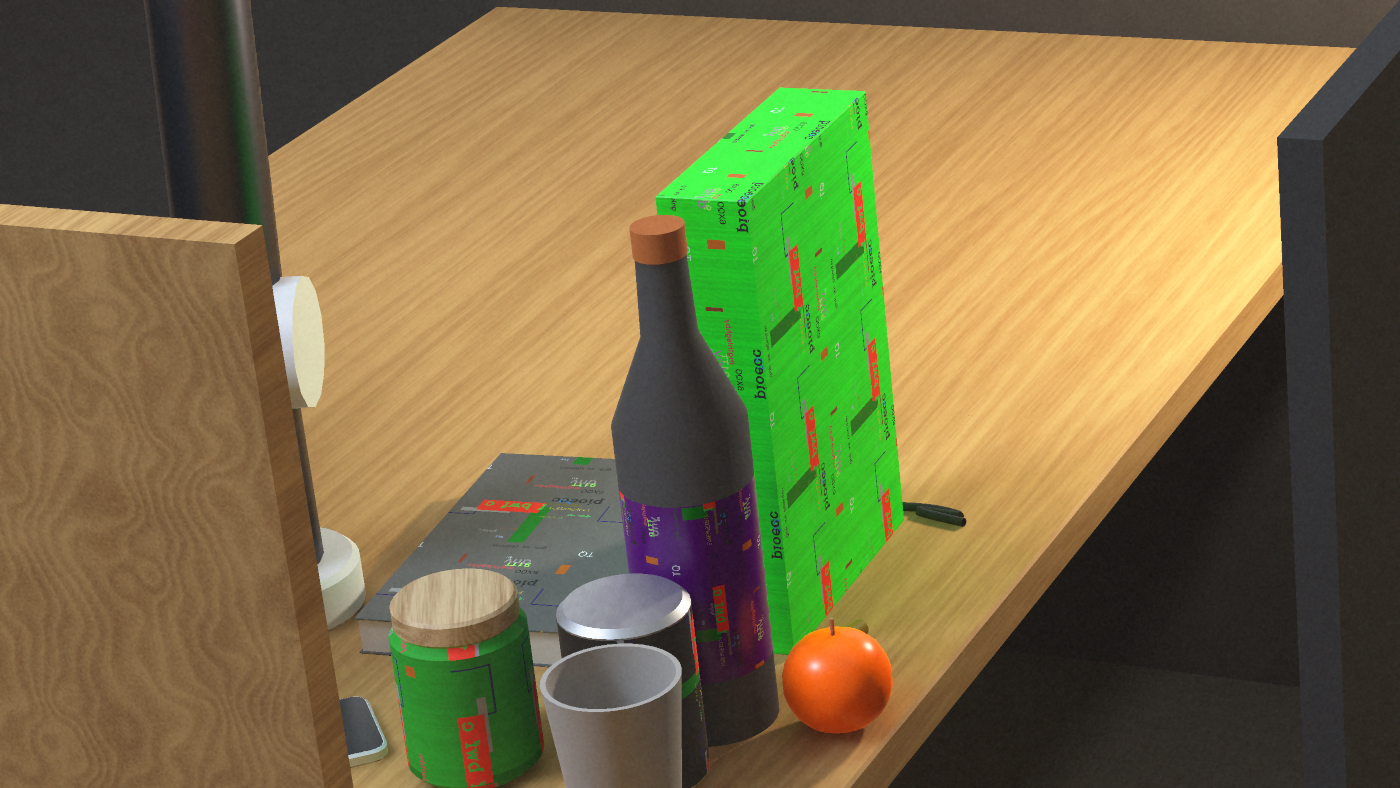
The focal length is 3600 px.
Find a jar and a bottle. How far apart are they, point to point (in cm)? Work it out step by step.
Jar: pixel (465, 679), depth ~ 197.7 cm
Bottle: pixel (694, 488), depth ~ 196.6 cm
Difference in the image plane ~ 16.4 cm
Depth difference = 197.7 - 196.6 = 1.1 cm
Total distance = sqrt(difference in the image plane**2 + depth difference**2) = sqrt(16.4**2 + 1.1**2) = 16.4 cm
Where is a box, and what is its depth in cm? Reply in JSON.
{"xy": [800, 337], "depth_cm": 209.1}
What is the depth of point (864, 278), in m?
2.178
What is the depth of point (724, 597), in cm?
199.6
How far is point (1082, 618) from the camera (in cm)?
336.2
